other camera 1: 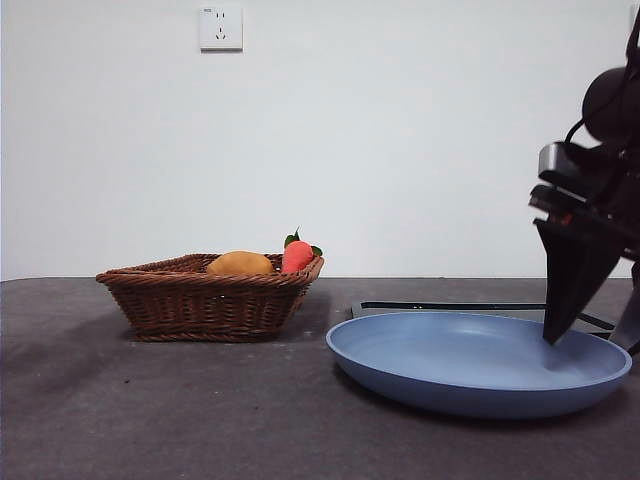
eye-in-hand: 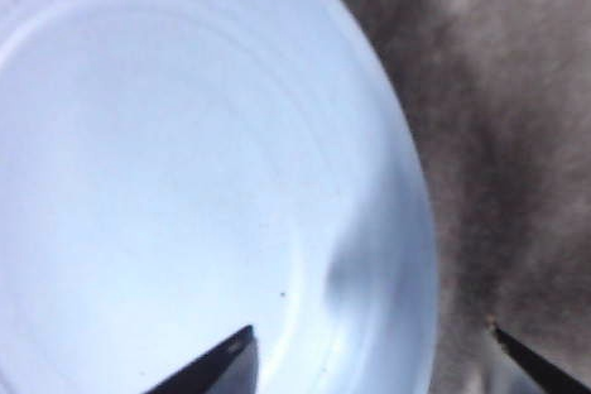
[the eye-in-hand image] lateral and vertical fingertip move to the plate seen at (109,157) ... 8.0 cm left / 3.0 cm up
